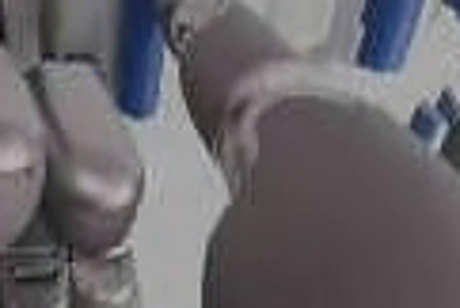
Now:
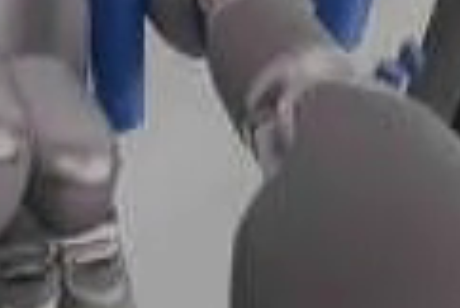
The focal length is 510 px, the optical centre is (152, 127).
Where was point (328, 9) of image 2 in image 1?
[375, 38]
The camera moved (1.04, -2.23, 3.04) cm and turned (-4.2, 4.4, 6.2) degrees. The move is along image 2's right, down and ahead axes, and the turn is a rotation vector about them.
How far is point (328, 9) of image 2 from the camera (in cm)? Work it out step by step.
In image 1: (375, 38)
Lens distortion: too large to triangulate
Depth ≈ 17.9 cm
